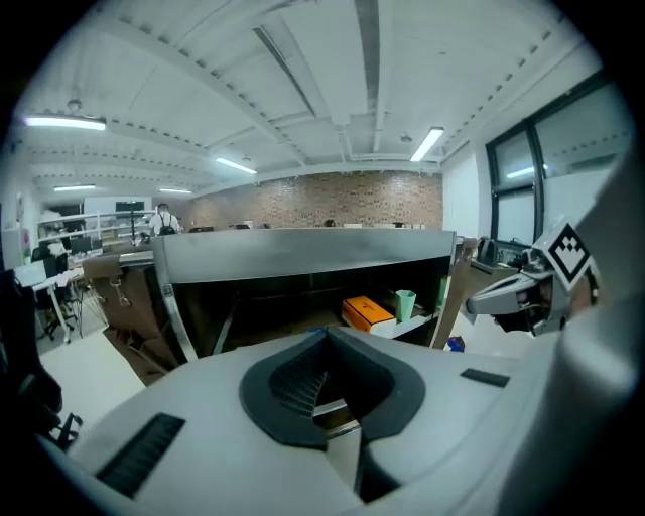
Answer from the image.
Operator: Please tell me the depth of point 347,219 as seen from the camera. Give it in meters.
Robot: 3.59 m
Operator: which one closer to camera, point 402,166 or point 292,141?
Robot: point 292,141
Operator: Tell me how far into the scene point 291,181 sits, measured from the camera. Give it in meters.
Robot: 3.69 m
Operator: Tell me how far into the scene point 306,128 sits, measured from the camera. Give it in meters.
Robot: 2.21 m
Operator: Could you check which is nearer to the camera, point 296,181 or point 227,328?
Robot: point 227,328
